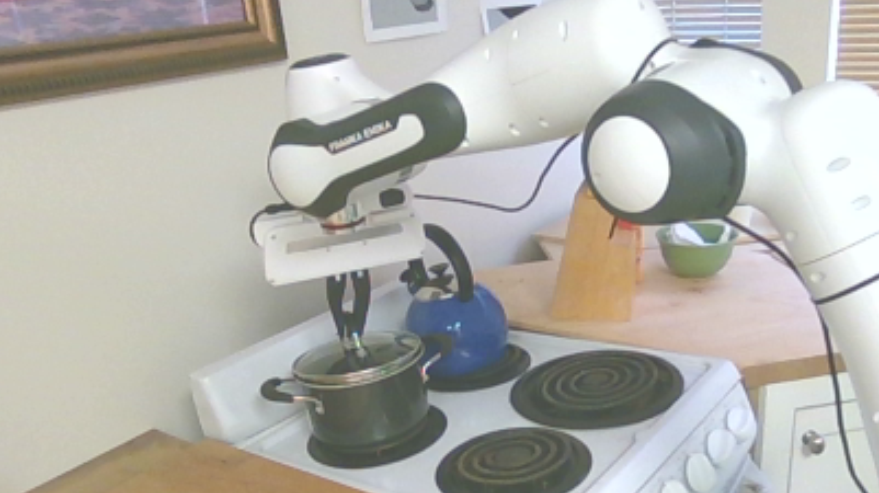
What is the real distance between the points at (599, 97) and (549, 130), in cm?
6.3
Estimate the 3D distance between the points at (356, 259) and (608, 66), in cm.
48.4
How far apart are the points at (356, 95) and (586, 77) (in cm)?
32.6
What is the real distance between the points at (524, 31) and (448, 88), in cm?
8.1
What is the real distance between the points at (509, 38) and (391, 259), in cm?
41.4
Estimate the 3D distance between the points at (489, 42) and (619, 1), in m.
0.124
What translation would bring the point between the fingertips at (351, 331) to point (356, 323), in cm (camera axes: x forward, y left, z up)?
-1.7, -0.9, 1.1
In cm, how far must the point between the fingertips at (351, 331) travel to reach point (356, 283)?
7.5
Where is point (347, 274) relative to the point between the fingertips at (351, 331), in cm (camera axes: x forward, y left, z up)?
-5.5, -0.4, 6.9
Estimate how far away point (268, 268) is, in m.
1.027
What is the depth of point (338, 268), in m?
1.061
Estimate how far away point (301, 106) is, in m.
0.934
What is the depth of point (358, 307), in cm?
110.6
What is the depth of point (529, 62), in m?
0.703
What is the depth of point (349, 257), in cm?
105.9
